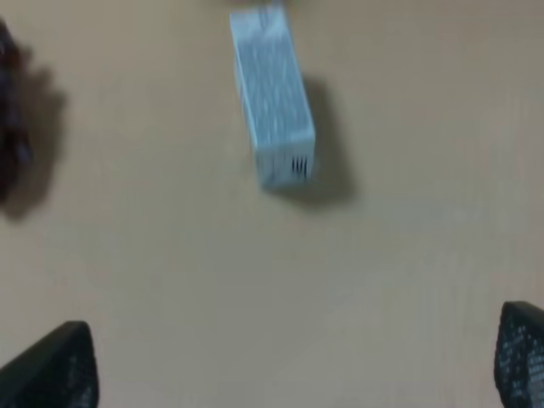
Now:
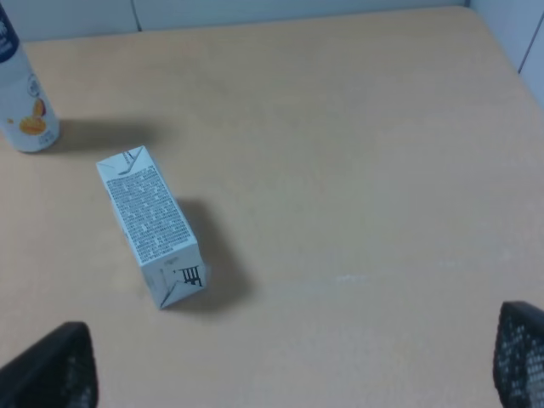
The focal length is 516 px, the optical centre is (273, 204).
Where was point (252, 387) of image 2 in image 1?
[333, 289]
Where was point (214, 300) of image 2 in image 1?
[316, 194]
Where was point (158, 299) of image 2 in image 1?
[263, 180]
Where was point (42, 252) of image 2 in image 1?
[161, 99]
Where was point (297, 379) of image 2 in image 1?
[380, 296]
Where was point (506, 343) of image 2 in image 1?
on the gripper
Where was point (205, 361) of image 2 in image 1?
[294, 252]
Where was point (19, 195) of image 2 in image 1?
[146, 32]
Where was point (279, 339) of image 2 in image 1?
[371, 252]
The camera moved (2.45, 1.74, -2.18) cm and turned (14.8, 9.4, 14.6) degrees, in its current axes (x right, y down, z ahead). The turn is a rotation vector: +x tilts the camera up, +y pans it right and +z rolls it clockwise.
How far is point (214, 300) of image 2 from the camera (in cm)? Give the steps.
Same point in image 1: (316, 194)
Lens distortion: small
With the camera's turn undone = (316, 194) rotated by (-14.8, -9.4, -14.6) degrees = (245, 329)
Disparity in x = 245 - 214 = 31 px
Pixels from centre = 245 - 273 = -28 px
Depth = (focal length * move right - pixels from centre * move ahead) / disparity = (516 * 2.45 - (-28) * (-2.18)) / 31 = (1264.2 - 61.04) / 31 = 1203.16 / 31 = 38.8 cm
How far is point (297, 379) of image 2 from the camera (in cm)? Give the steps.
Same point in image 1: (380, 296)
Lens distortion: small
With the camera's turn undone = (380, 296) rotated by (-14.8, -9.4, -14.6) degrees = (337, 416)
Disparity in x = 337 - 297 = 40 px
Pixels from centre = 337 - 273 = 64 px
Depth = (focal length * move right - pixels from centre * move ahead) / disparity = (516 * 2.45 - 64 * (-2.18)) / 40 = (1264.2 - (-139.52)) / 40 = 1403.72 / 40 = 35.1 cm
